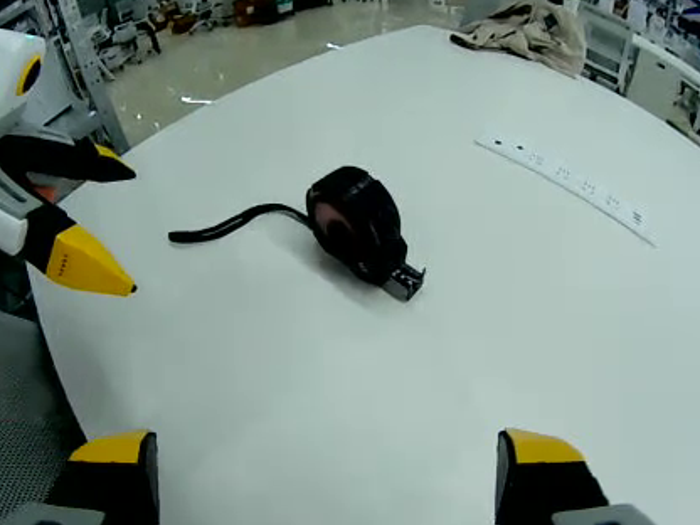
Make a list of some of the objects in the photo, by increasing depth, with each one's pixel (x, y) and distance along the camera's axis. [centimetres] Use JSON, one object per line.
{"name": "black tape measure", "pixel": [352, 216], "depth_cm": 26.9}
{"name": "white ruler", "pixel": [524, 153], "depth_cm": 43.1}
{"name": "beige cloth", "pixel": [539, 31], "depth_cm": 72.4}

